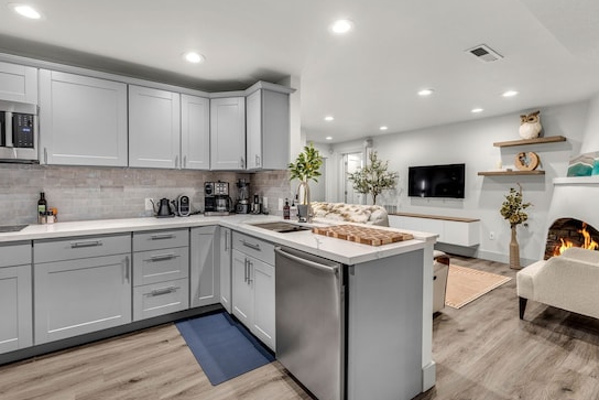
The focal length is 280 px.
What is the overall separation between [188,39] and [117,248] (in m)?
1.81

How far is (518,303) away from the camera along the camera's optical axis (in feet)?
10.6

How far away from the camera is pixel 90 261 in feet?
7.32

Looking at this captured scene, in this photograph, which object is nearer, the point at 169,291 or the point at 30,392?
the point at 30,392

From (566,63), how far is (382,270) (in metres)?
2.96

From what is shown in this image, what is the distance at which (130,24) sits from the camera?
78.4 inches

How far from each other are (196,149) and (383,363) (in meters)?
2.61

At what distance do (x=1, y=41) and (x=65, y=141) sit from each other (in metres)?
0.88

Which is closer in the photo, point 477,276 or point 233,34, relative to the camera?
point 233,34

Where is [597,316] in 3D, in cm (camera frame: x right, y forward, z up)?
(237, 237, -93)

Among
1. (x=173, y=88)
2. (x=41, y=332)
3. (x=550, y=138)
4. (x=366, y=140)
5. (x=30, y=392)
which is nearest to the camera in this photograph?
(x=30, y=392)

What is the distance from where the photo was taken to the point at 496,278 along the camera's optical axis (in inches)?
161

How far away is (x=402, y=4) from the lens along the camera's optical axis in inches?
71.9

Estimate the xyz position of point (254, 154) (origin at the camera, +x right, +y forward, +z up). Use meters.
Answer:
(-0.48, 3.00, 0.48)

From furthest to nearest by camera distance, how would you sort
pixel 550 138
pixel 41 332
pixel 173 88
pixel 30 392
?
pixel 550 138 > pixel 173 88 > pixel 41 332 > pixel 30 392

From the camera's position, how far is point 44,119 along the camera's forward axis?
230 cm

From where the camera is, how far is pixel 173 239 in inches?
102

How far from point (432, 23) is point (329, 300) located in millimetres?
2042

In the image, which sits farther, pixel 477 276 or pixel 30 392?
pixel 477 276

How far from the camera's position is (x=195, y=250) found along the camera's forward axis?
271cm

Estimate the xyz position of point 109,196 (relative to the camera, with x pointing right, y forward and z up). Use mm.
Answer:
(-1950, 2851, 36)

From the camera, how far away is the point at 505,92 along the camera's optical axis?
3630 mm

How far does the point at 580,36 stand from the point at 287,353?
9.11 feet
